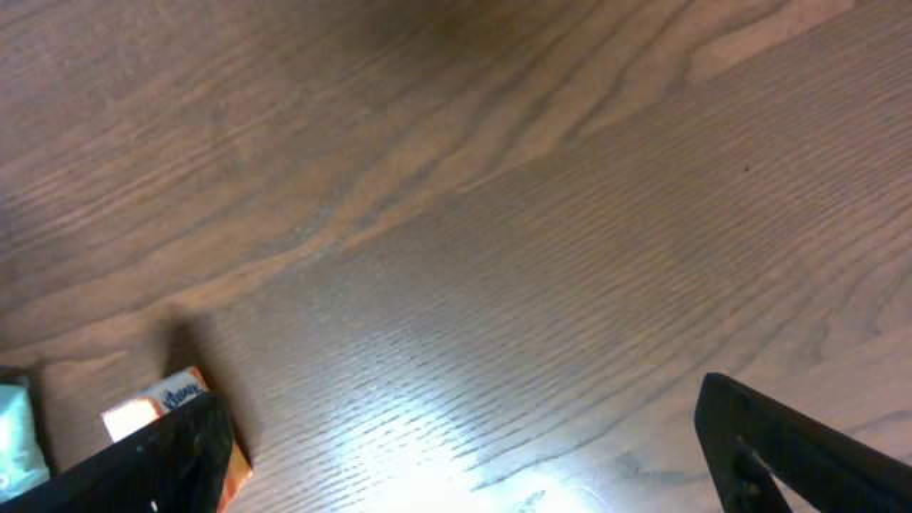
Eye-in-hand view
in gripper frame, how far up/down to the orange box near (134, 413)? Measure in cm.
Move the gripper 9.6 centimetres down.
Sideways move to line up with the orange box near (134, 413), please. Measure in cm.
15.8 centimetres left, approximately.
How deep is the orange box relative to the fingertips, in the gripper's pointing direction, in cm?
Still 10.1 centimetres.
